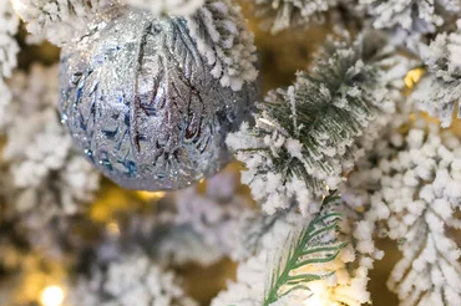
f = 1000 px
[request] Say the depth of the silver glitter ornament ball at x=148, y=102.
[reply] 36.0 centimetres.
[request] Is point x=76, y=76 nearer the camera than point x=45, y=141 is?
[reply] yep
[request] How far into the scene is point x=421, y=159, counting from the camera?
[reply] Point x=421, y=159 sits about 37.4 centimetres away.
[request] Work out how far point x=246, y=65 is from the camera's viewpoint.
[reply] Close to 35.0 centimetres.
